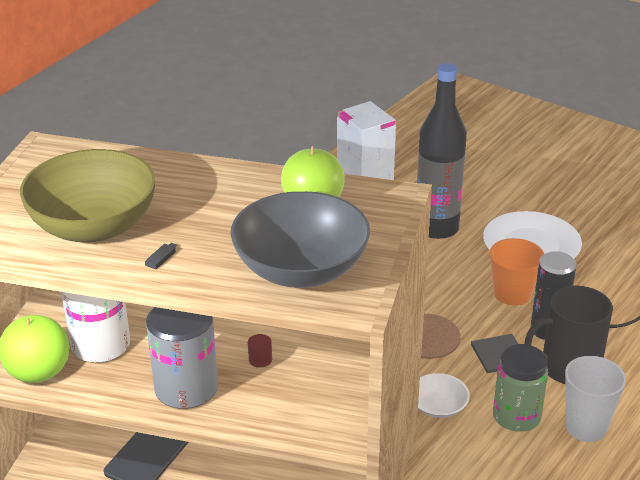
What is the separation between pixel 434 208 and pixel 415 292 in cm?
57.5

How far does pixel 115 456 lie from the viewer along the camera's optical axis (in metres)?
1.489

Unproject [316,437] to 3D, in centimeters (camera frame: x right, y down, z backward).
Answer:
(-0.4, 21.9, -126.3)

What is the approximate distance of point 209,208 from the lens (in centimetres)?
129.2

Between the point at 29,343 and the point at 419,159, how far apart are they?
2.590 ft

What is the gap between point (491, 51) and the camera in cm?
452.7

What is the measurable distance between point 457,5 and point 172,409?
3.852 metres

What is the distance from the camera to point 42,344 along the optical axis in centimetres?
129.7

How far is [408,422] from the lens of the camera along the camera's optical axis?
4.753 feet

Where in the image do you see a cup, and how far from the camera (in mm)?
(510, 279), 1732 mm

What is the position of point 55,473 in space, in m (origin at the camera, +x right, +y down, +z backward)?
(-0.343, 0.303, -1.477)

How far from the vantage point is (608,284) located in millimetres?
1812

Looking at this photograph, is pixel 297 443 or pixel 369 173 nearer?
pixel 297 443

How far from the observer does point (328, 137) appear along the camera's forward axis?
399.4cm

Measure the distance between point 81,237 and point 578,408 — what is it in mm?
700

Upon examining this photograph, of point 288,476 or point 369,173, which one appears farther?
point 369,173

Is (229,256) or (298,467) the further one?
(298,467)

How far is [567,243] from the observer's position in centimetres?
188.5
